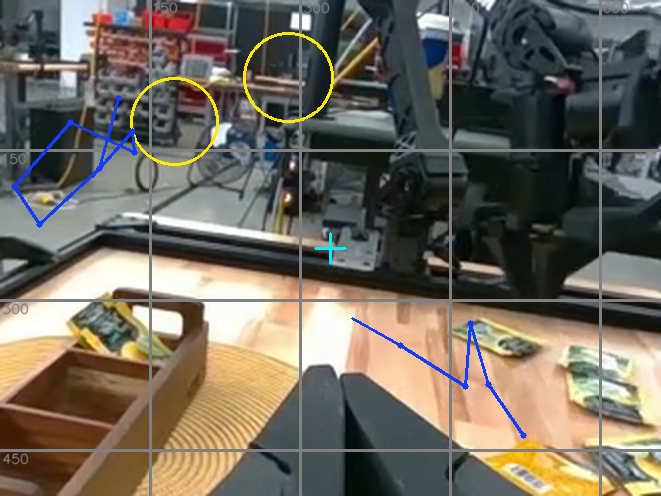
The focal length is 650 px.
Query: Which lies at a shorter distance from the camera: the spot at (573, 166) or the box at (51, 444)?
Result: The box at (51, 444).
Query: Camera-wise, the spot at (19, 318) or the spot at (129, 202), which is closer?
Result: The spot at (19, 318).
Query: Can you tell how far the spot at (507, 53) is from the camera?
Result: Approximately 24 inches.
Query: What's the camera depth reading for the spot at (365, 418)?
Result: Approximately 3 inches.
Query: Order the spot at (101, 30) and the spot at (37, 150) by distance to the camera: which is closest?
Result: The spot at (37, 150).
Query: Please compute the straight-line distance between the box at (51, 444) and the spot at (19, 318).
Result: Approximately 9 inches.
